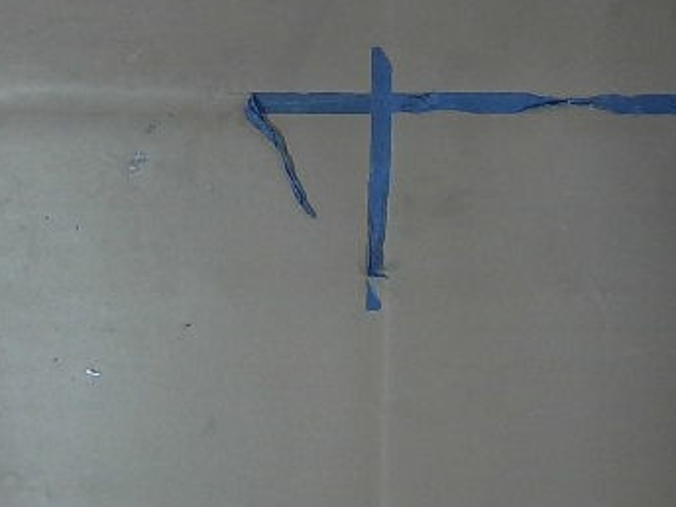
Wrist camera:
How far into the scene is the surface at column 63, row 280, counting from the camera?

Roughly 45.0 centimeters

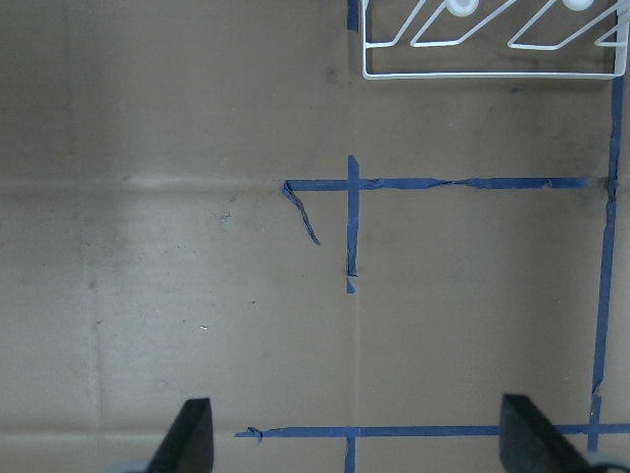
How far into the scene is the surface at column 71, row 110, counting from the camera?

Roughly 42.9 centimeters

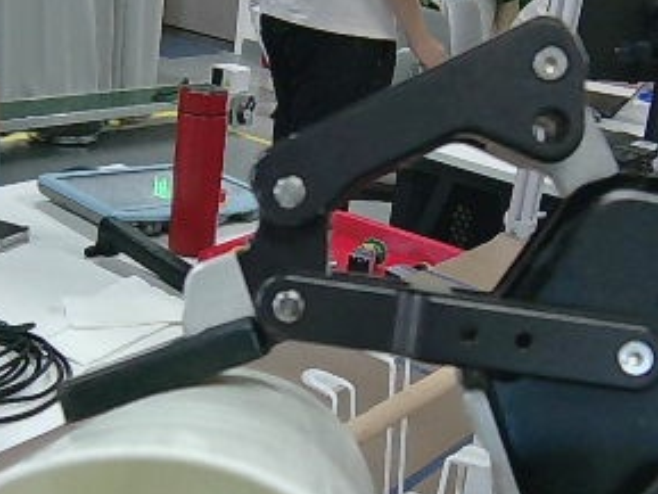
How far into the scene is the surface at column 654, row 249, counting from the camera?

Roughly 17.5 centimeters

